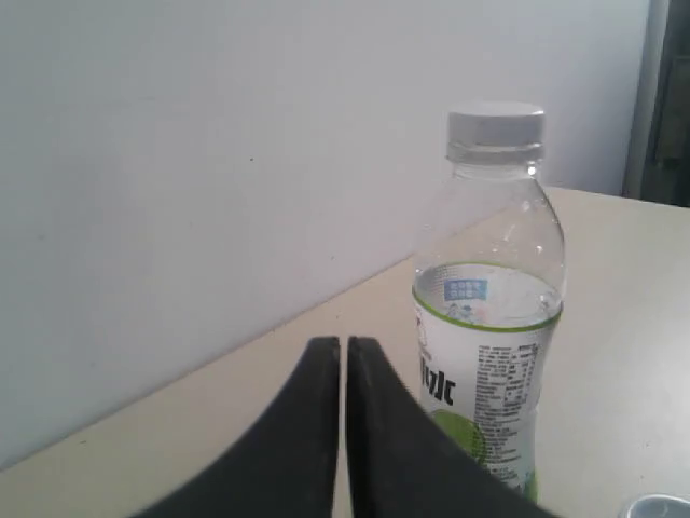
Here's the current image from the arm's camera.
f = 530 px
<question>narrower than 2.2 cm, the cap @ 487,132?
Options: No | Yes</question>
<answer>No</answer>
